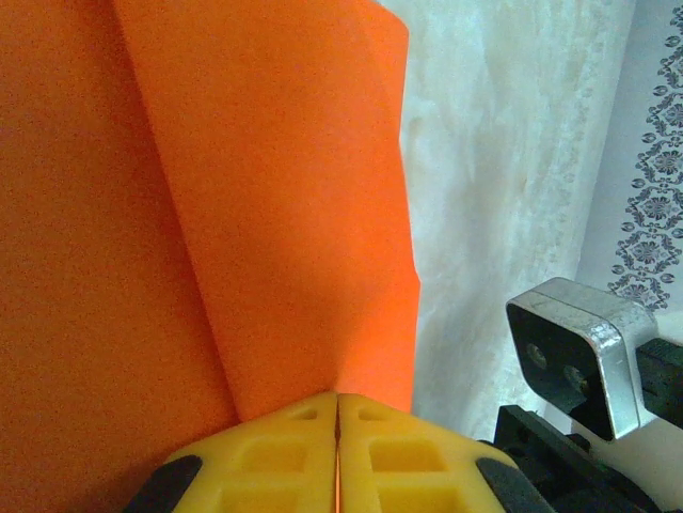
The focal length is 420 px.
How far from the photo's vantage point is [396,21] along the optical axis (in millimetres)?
92

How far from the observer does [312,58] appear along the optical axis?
2.63 inches

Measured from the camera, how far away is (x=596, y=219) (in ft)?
1.91

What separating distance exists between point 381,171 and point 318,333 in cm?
3.5

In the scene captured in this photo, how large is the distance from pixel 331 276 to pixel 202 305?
0.084 ft

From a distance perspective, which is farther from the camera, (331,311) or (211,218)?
(331,311)

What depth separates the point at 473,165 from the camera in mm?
154

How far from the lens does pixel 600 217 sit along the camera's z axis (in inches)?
22.79

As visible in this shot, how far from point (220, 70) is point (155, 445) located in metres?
0.06

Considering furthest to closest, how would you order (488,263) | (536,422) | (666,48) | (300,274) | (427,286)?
(666,48) → (488,263) → (536,422) → (427,286) → (300,274)

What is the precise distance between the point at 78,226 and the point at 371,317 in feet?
0.20

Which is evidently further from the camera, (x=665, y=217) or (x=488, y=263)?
(x=665, y=217)

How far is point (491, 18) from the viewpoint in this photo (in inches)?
5.56

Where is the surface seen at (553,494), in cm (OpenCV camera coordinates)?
(7.7, 8.3, 14.7)

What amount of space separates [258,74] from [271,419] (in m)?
0.06

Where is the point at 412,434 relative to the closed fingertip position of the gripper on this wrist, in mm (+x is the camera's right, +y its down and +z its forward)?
(12, -5, -23)

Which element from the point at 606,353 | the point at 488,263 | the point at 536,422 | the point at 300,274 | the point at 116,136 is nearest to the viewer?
the point at 116,136

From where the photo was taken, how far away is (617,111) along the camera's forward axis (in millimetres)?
562

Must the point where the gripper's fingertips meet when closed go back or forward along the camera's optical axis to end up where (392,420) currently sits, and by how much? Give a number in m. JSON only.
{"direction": "back", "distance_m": 0.018}

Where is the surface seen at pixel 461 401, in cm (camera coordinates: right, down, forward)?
(6.3, 7.0, 20.6)

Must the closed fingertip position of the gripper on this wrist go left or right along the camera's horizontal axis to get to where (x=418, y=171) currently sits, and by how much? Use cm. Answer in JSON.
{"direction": "right", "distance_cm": 2.3}

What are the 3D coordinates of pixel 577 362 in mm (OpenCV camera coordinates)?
(76, 32, 130)

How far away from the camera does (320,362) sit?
0.08 metres

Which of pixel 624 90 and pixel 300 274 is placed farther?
pixel 624 90

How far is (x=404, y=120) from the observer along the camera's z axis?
10.8cm

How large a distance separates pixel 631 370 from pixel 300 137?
11.8cm

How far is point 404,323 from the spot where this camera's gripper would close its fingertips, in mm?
29
